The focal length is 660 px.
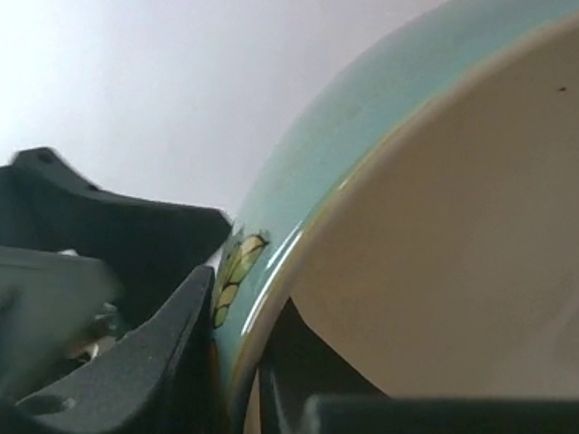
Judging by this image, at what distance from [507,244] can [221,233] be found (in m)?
0.117

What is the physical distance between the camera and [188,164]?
68.1 centimetres

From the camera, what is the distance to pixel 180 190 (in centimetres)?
70.6

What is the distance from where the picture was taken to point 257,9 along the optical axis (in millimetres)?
542

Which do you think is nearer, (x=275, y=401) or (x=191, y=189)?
(x=275, y=401)

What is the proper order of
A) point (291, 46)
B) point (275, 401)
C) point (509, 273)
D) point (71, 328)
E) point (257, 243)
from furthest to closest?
point (291, 46), point (71, 328), point (509, 273), point (257, 243), point (275, 401)

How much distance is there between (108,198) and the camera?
0.931ft

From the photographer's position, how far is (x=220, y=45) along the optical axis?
0.574m

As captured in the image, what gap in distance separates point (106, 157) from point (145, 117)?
0.081 meters

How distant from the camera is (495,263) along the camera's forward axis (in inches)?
6.71

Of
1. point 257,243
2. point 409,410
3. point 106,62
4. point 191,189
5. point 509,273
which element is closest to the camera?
point 409,410

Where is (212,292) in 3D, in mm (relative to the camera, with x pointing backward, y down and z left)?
(-120, 14, 14)

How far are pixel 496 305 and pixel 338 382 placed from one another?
0.101 meters

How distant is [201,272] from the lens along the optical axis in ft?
0.448

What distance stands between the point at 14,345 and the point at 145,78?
444 mm

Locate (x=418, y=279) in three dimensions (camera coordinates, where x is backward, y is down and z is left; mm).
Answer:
(-162, 15, -31)

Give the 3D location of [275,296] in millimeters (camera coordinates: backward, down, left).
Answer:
(-92, 11, 2)

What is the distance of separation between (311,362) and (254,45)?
1.667ft

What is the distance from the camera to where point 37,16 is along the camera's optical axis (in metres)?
0.591

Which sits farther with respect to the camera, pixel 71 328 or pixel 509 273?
pixel 71 328

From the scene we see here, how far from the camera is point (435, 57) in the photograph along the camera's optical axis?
91 mm

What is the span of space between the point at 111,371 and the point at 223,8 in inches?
19.85

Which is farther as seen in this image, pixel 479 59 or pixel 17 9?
pixel 17 9
